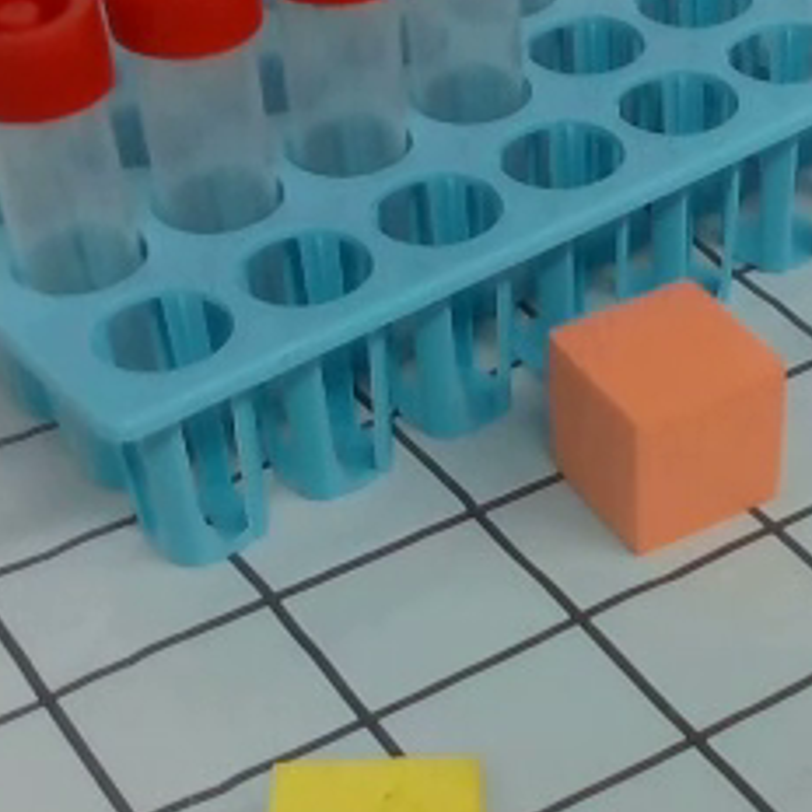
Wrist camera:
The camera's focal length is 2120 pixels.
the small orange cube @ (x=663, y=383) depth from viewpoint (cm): 41
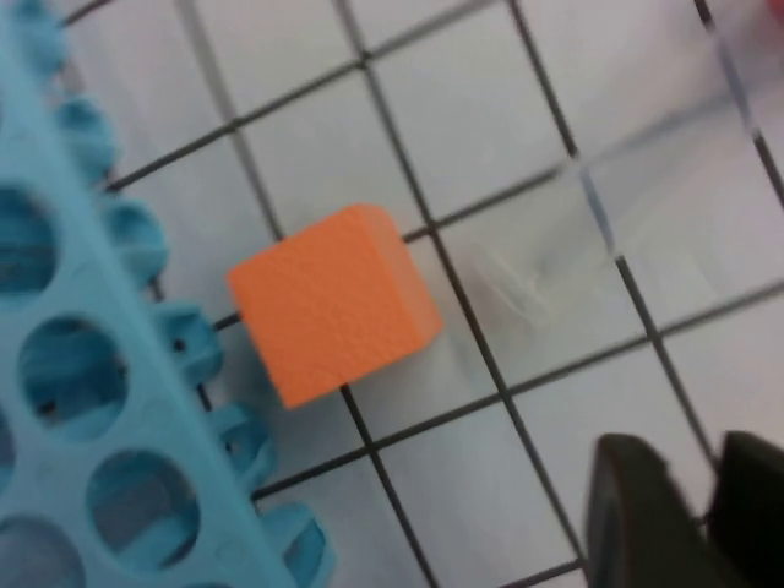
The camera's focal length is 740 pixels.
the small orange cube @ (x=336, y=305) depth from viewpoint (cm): 16
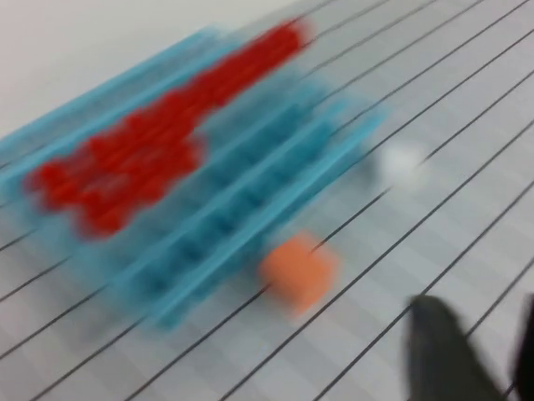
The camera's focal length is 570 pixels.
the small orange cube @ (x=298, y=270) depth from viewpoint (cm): 38
